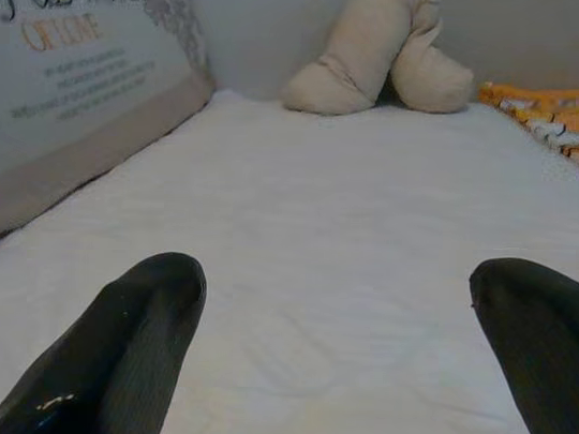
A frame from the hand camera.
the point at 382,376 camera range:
33.1 cm
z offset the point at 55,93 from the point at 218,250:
14.9 cm
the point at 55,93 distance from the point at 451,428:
65.8 cm
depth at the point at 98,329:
6.8 cm
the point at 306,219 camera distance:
57.0 cm
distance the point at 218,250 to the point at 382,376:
24.2 cm
